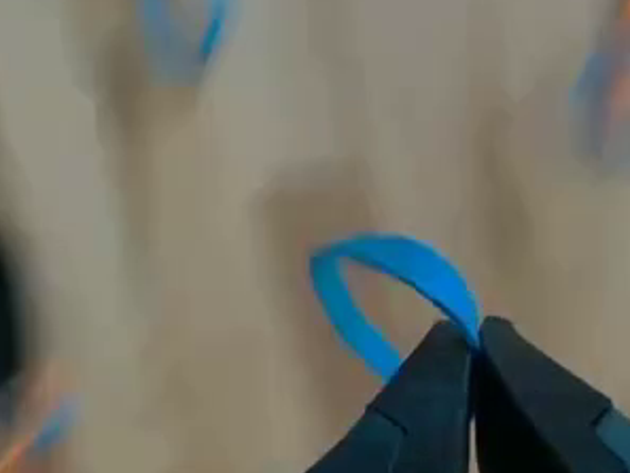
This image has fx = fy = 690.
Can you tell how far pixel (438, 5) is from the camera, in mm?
I'd say 230 mm.
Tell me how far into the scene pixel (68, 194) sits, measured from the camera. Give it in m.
Somewhere near 0.258 m.
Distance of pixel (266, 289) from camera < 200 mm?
No.
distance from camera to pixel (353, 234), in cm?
Roughly 23.4 cm from the viewpoint.
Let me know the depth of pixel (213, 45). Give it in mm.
Approximately 247 mm.
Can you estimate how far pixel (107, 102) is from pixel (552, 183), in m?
I'd say 0.158 m.
